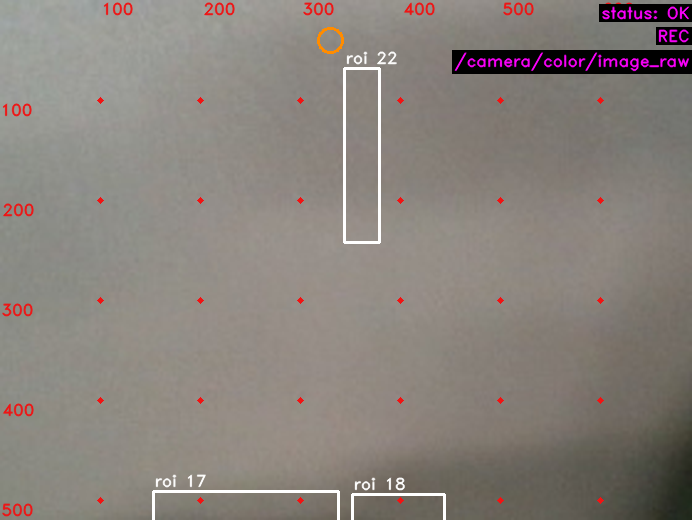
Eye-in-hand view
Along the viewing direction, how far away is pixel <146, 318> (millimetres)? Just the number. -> 176
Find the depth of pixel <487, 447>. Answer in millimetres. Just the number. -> 180
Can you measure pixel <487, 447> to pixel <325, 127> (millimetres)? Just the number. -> 67
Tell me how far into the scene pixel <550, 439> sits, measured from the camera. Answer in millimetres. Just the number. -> 179
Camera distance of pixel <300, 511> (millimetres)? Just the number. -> 185
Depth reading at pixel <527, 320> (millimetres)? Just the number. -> 173
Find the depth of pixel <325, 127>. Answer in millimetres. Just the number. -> 165
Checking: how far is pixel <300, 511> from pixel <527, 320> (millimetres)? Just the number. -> 58
